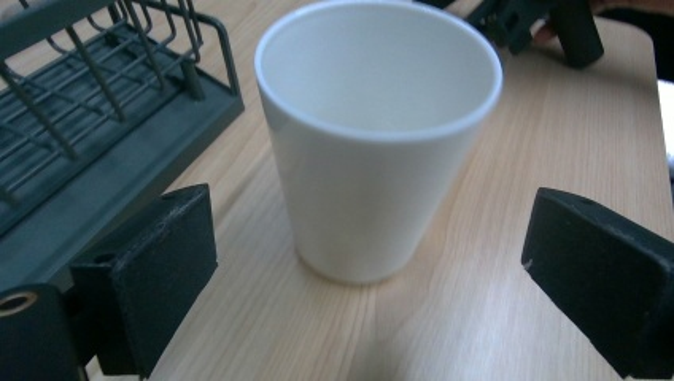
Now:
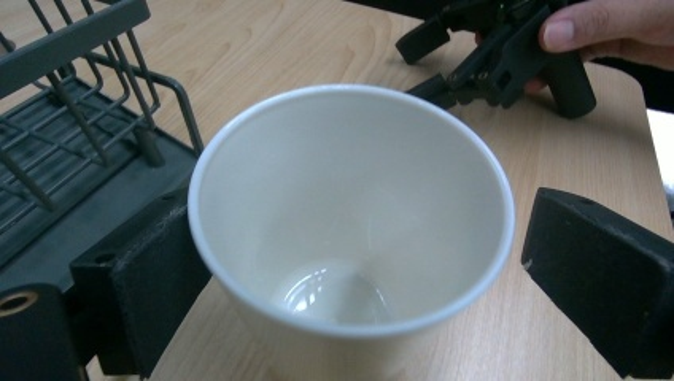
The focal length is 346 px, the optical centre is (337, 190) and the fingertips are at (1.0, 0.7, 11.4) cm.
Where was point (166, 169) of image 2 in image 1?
[206, 103]
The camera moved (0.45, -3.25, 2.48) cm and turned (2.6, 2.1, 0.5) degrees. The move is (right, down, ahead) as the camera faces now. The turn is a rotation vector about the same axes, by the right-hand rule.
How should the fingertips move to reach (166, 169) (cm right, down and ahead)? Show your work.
Same point in image 1: (206, 103)
Lens distortion: small
With the camera's turn undone = (206, 103) rotated by (-2.6, -2.1, -0.5) degrees = (192, 120)
Shift in y = 120 - 169 = -49 px
Pixels from centre = 120 - 190 = -70 px
Depth = (focal length * move down - pixels from centre * move ahead) / shift = (346 * (-3.25) - (-70) * 2.48) / (-49) = (-1124.5 - (-173.6)) / (-49) = -950.9 / (-49) = 19.4 cm
Right of the camera = (x - centre x) * depth / focal length = (166 - 337) * 19.4 / 346 = -9.6 cm
Down from the camera = (y - centre y) * depth / focal length = (169 - 190) * 19.4 / 346 = -1.2 cm
Offset = (right, down, depth) - fingertips = (-9.6, -1.2, 19.4) - (1.0, 0.7, 11.4) = (-10.6, -1.9, 8.0) cm
Between the fingers? no
